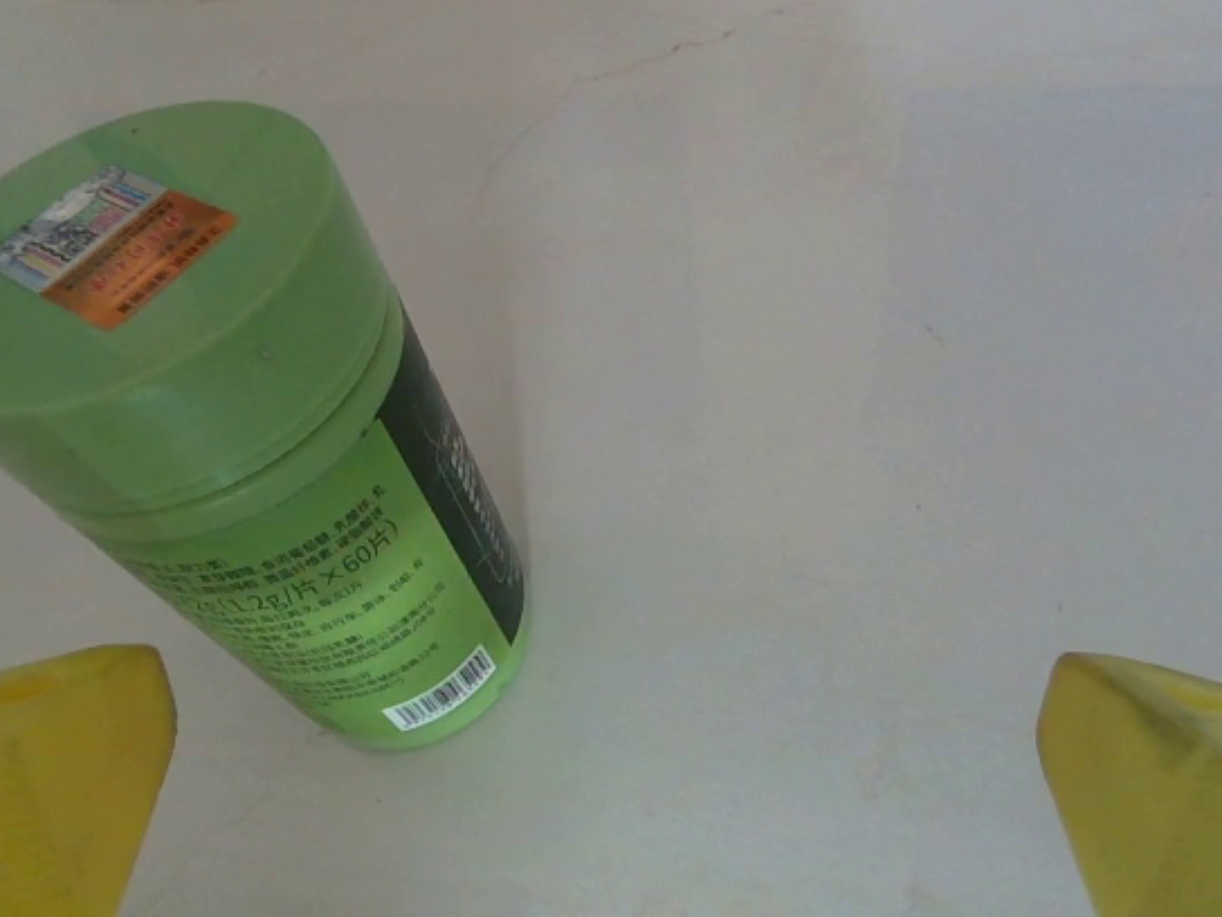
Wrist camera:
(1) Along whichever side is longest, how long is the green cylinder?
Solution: 10.3cm
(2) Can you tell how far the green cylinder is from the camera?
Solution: 8.4cm
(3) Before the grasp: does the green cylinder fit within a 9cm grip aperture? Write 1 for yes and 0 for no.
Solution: 1
